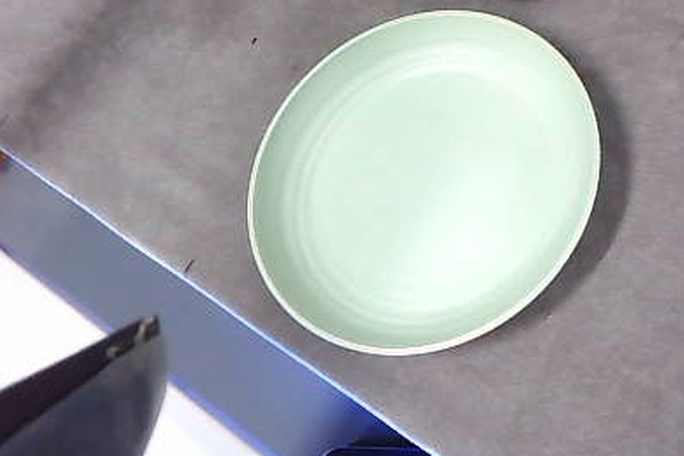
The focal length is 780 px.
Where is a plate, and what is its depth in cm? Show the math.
Pixel: (425, 172)
Endpoints: (292, 315), (556, 50)
Size in the image = √((556 - 292)² + (315 - 50)²) = 374 px
Real size ≈ 19.7 cm
Distance from the camera = focal length × real size / size in the image = 780 × 19.7 / 374 = 41.1 cm
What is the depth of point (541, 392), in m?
0.371
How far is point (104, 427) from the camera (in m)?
0.107
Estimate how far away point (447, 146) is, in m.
0.437
